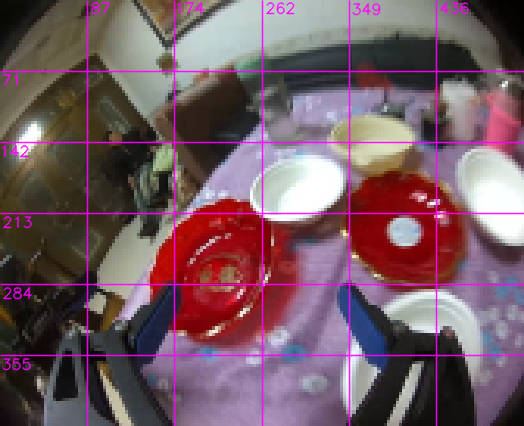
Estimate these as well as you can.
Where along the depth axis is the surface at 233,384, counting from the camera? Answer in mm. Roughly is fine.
169 millimeters
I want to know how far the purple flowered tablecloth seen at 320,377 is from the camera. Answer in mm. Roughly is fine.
148 millimeters
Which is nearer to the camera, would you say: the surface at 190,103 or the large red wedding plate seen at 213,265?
the large red wedding plate seen at 213,265
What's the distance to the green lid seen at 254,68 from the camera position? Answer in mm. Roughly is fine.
289 millimeters
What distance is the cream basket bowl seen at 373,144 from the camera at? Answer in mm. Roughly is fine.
306 millimeters
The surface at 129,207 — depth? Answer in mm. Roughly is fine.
2659 millimeters
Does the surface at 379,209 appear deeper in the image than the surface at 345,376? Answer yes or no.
yes
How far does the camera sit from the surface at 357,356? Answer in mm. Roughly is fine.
118 millimeters
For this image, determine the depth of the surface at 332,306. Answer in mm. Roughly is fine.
188 millimeters
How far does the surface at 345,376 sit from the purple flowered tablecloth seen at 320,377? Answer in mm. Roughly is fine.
48 millimeters
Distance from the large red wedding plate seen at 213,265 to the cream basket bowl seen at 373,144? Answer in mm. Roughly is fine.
352 millimeters
